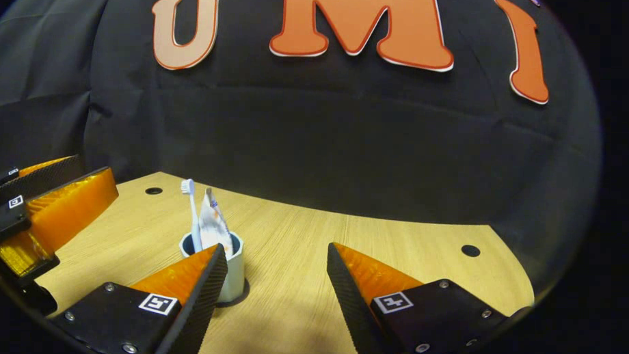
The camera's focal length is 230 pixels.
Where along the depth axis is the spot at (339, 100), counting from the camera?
That's 39.6 centimetres.
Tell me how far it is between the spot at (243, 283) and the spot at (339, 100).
I'd say 38.0 centimetres.
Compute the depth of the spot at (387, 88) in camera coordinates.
Roughly 36.3 centimetres from the viewpoint.
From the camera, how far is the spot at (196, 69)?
I'd say 42.4 centimetres.
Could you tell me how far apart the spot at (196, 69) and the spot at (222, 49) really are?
I get 9.2 centimetres.
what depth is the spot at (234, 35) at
Maybe 36.8 centimetres.
